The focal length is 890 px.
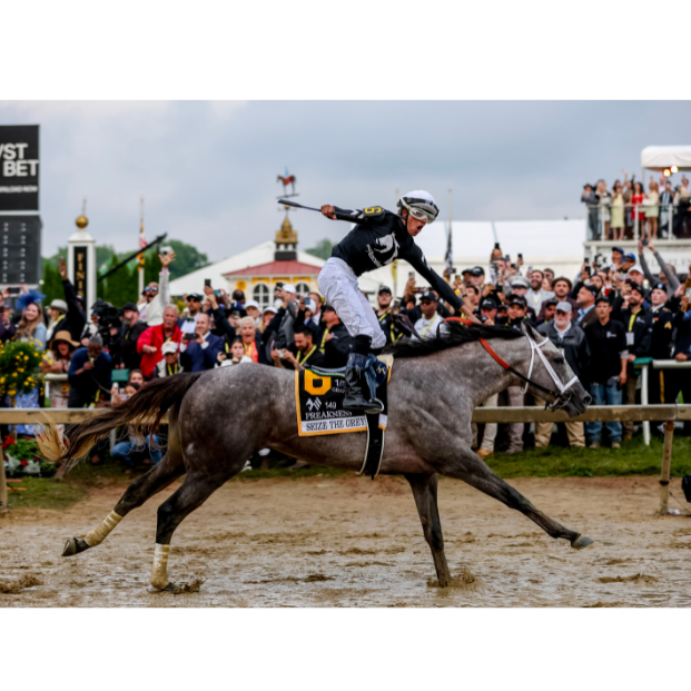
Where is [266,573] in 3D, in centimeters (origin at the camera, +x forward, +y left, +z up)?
(691, 62, -178)

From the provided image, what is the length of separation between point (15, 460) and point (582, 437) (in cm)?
724

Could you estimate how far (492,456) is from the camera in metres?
11.7

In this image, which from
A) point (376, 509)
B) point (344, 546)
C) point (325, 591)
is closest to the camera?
point (325, 591)

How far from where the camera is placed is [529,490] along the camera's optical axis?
33.8 feet

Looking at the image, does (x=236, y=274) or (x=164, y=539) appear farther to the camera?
(x=236, y=274)

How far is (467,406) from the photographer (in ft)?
21.5

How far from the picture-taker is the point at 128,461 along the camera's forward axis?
11.6 meters

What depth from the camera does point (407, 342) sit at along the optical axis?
670 centimetres

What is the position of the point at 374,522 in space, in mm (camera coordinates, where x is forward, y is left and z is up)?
(9137, -299, -1825)

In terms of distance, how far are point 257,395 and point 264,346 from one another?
595cm

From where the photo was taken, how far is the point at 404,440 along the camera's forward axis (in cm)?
640

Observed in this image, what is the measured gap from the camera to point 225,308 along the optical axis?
14445 millimetres

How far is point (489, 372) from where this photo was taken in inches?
265

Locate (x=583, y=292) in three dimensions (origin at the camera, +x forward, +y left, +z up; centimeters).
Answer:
(1223, -329, 74)

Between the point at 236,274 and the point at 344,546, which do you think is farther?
the point at 236,274

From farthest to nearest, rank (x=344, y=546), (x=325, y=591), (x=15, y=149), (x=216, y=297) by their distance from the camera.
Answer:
(x=15, y=149), (x=216, y=297), (x=344, y=546), (x=325, y=591)

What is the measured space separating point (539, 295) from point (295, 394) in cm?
859

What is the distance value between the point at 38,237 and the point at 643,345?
13.3 m

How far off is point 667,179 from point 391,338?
44.0ft

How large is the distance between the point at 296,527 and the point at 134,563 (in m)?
2.03

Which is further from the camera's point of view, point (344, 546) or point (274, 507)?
point (274, 507)

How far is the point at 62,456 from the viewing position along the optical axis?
6792 millimetres
